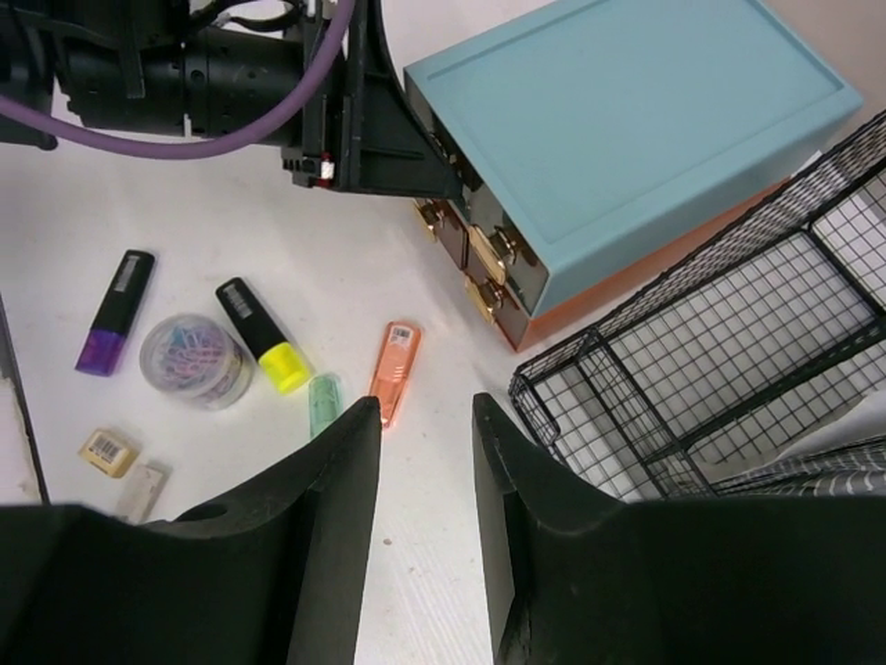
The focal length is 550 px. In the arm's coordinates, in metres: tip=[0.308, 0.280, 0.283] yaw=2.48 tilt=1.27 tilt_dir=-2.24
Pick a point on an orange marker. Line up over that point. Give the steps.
Orange marker: pixel (393, 367)
Going straight down, the gripper lands at: (429, 503)
Gap right in the image: about -0.027 m
Gap up in the image: about 0.097 m
Image right, in the arm's axes = (cos(yaw), sin(yaw)) = (cos(2.48), sin(2.48)) = (-0.789, 0.614)
Image up, in the arm's axes = (-sin(yaw), cos(yaw)) = (-0.614, -0.789)
Move = gap right * image right + gap up * image up = -0.027 * (-0.789, 0.614) + 0.097 * (-0.614, -0.789) = (-0.038, -0.093) m
Target = tip + move = (0.308, 0.280) + (-0.038, -0.093) = (0.270, 0.187) m
Distance to move = sqrt((-0.038)^2 + (-0.093)^2) = 0.100 m
Lined up before moving (within 0.02 m)? 0.100 >= 0.02, so no
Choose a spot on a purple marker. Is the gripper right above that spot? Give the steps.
Purple marker: pixel (114, 293)
Going straight down, the gripper lands at: (429, 503)
Gap right in the image: about -0.248 m
Gap up in the image: about 0.158 m
Image right, in the arm's axes = (cos(yaw), sin(yaw)) = (cos(2.48), sin(2.48)) = (-0.789, 0.614)
Image up, in the arm's axes = (-sin(yaw), cos(yaw)) = (-0.614, -0.789)
Move = gap right * image right + gap up * image up = -0.248 * (-0.789, 0.614) + 0.158 * (-0.614, -0.789) = (0.099, -0.277) m
Target = tip + move = (0.308, 0.280) + (0.099, -0.277) = (0.407, 0.003) m
Distance to move = sqrt(0.099^2 + (-0.277)^2) = 0.294 m
Lined up (within 0.02 m)? 0.294 >= 0.02, so no
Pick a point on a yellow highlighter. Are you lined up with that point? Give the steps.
Yellow highlighter: pixel (263, 337)
Going straight down, the gripper lands at: (429, 503)
Gap right in the image: about -0.126 m
Gap up in the image: about 0.119 m
Image right, in the arm's axes = (cos(yaw), sin(yaw)) = (cos(2.48), sin(2.48)) = (-0.789, 0.614)
Image up, in the arm's axes = (-sin(yaw), cos(yaw)) = (-0.614, -0.789)
Move = gap right * image right + gap up * image up = -0.126 * (-0.789, 0.614) + 0.119 * (-0.614, -0.789) = (0.026, -0.171) m
Target = tip + move = (0.308, 0.280) + (0.026, -0.171) = (0.334, 0.109) m
Distance to move = sqrt(0.026^2 + (-0.171)^2) = 0.173 m
Lined up (within 0.02 m)? 0.173 >= 0.02, so no
